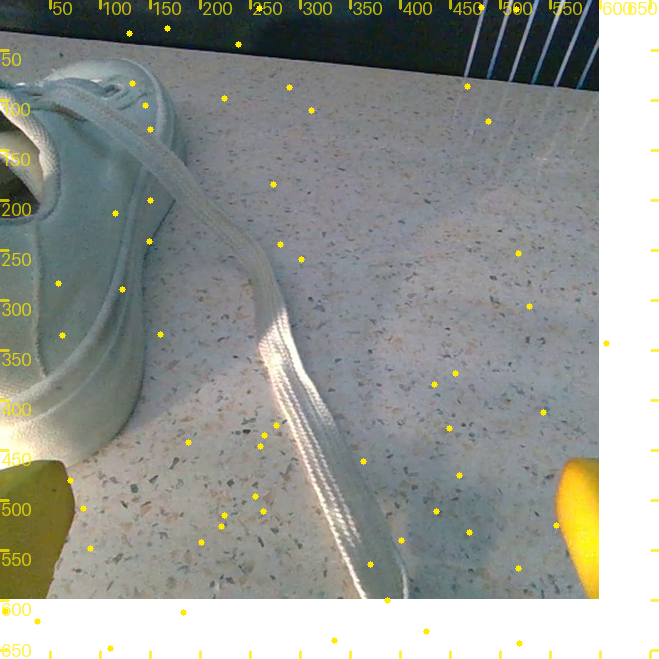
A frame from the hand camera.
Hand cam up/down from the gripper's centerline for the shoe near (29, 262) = Up
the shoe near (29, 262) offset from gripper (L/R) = Left 82 mm
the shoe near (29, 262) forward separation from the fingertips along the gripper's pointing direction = 64 mm
